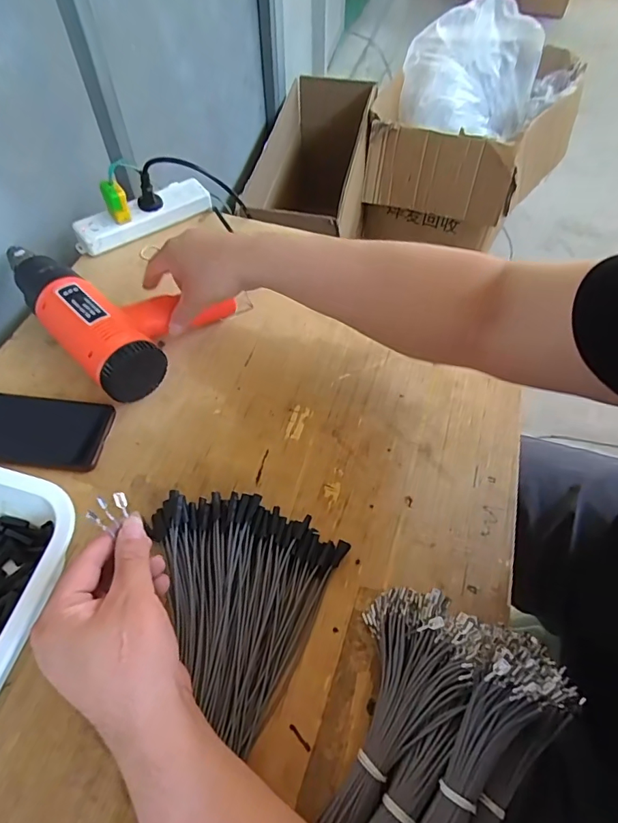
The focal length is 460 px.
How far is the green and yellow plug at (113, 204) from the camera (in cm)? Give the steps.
Edges: (107, 179), (123, 224)
True size ≈ 6.4 cm
Apparent size = √((123 - 107)² + (224 - 179)²) = 48 px
Distance from the camera = focal length × true size / apparent size = 460 × 6.4 / 48 = 61.3 cm
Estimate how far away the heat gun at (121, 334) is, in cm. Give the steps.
Edges: (7, 258), (236, 312)
True size ≈ 27.8 cm
Apparent size = √((236 - 7)² + (312 - 258)²) = 235 px
Distance from the camera = focal length × true size / apparent size = 460 × 27.8 / 235 = 54.4 cm
